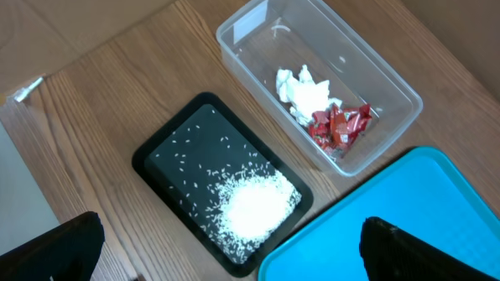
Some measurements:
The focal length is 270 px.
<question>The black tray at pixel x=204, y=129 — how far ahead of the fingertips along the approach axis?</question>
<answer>382mm</answer>
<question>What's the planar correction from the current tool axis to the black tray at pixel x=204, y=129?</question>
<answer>left 53mm / down 147mm</answer>
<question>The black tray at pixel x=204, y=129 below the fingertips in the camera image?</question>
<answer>no</answer>
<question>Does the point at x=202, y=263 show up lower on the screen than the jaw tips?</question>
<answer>yes</answer>
